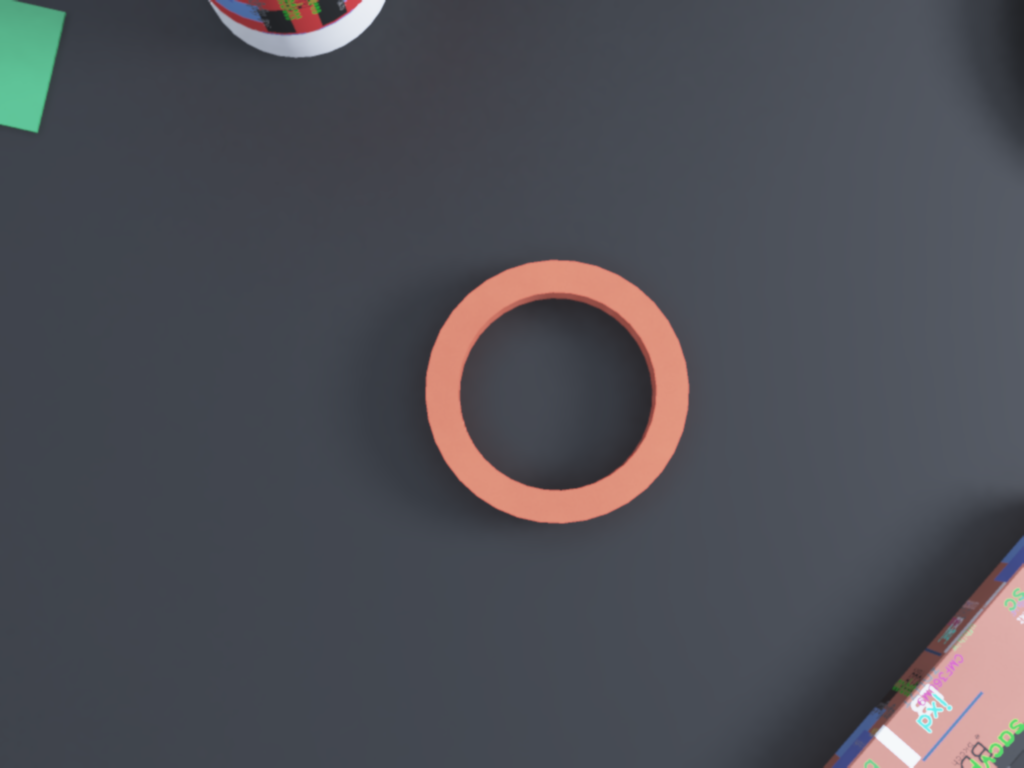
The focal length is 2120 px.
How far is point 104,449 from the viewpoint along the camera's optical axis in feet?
2.731

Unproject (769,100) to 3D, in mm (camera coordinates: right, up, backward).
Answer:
(102, 112, -840)

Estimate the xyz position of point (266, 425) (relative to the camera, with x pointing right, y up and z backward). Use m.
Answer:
(-0.096, -0.016, -0.833)

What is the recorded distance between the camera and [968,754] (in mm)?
790

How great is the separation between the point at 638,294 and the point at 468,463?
92 mm

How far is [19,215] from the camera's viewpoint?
83.7 centimetres

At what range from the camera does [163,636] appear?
0.828 metres

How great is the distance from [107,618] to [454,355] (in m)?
0.172

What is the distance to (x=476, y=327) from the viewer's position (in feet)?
2.660

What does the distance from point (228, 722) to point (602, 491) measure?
17.2 cm

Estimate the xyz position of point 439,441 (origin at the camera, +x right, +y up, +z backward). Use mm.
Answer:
(-28, -22, -808)

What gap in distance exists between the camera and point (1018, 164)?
83.8cm

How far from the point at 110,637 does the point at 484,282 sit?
202 mm

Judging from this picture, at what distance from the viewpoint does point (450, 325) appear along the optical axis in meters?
0.811

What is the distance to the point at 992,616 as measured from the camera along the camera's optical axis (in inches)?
31.21

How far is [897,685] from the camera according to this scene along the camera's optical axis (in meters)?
0.821

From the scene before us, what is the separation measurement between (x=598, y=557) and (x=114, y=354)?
0.206 meters

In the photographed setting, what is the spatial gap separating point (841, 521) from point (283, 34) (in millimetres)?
286
